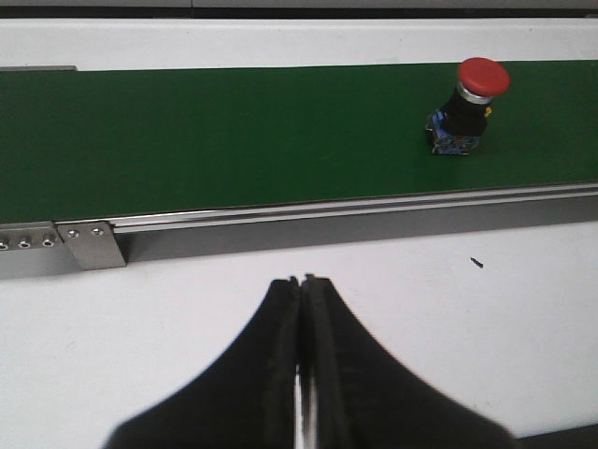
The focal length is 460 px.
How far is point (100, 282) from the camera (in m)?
0.361
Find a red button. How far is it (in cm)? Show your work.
Position in the image: (482, 75)
Endpoints: (459, 77), (509, 77)
Size in the image = 509 − 459 = 50 px
Physical size ≈ 3.6 cm
Depth = focal length × physical size ÷ size in the image = 460 × 3.6 ÷ 50 = 33.1 cm
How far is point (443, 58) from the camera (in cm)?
56.5
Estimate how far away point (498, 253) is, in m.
0.417
